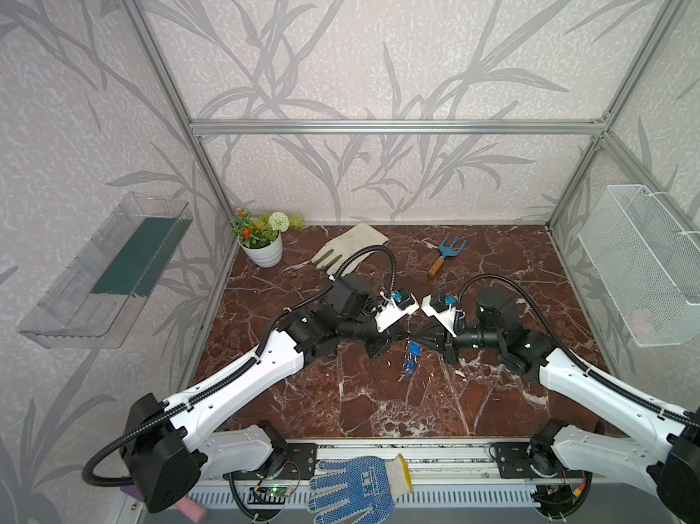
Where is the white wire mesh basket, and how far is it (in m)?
(668, 289), 0.640 m
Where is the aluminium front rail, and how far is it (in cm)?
(447, 477), 74.1 cm
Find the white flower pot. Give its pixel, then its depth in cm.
(268, 256), 105.9 cm
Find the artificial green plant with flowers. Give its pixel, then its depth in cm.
(258, 229), 99.7 cm
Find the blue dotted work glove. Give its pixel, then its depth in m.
(376, 478), 0.725 m
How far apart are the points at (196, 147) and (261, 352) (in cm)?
77.8
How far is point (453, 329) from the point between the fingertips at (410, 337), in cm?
11.6
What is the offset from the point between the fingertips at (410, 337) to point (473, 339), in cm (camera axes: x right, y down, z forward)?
11.5, -1.5, -7.6
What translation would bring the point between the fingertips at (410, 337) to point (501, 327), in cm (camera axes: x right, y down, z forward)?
15.2, -4.9, -12.3
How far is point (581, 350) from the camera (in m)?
0.930
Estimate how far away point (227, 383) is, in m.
0.446
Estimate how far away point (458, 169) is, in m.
1.119
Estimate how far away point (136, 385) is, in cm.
78.6
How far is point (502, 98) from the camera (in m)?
0.934
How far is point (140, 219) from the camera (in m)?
0.798
